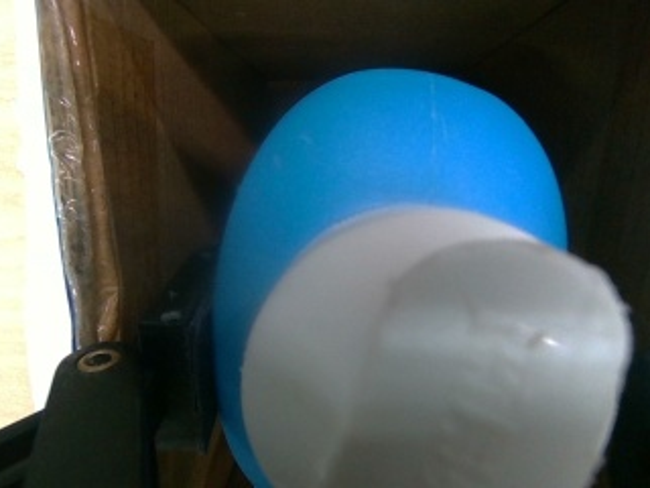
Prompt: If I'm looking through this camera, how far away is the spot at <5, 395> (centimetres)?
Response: 26.2

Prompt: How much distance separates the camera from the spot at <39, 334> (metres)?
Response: 0.252

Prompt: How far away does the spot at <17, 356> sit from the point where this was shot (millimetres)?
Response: 257

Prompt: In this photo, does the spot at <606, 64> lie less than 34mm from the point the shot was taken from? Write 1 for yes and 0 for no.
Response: 0

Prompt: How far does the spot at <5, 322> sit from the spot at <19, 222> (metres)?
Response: 0.062

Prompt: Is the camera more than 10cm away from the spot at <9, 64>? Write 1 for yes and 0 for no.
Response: 1

